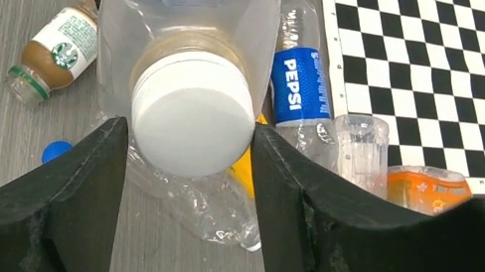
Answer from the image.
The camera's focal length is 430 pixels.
required lateral move for the bottle at [60, 52]: left
gap fingertips the white cap at [191, 96]: 2.0cm
gripper advance to level with the bottle at [60, 52]: 17.5cm
